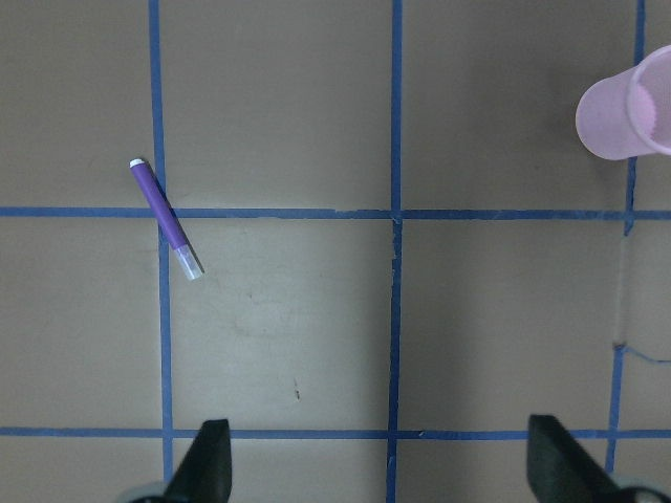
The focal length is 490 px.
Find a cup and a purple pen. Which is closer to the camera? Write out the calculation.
Cup: at (623, 114), depth ≈ 41.2 cm
Purple pen: at (141, 170), depth ≈ 48.9 cm
Compare the depths: 41.2 < 48.9
Answer: cup
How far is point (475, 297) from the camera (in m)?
0.52
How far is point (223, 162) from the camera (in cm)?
49.8
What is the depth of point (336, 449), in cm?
53.3
